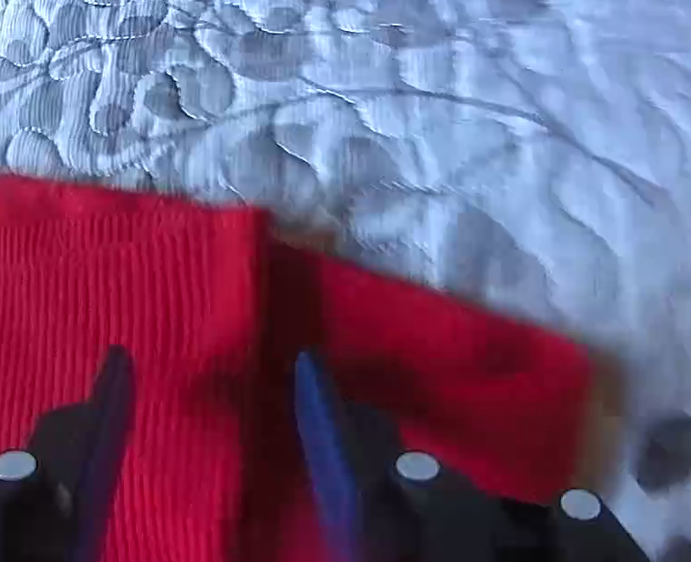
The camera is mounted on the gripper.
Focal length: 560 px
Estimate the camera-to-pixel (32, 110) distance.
Approx. 0.171 m
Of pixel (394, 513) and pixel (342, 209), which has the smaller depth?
Pixel (394, 513)
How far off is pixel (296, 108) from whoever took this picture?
Approx. 0.154 m
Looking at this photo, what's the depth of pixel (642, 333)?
Approx. 0.130 m
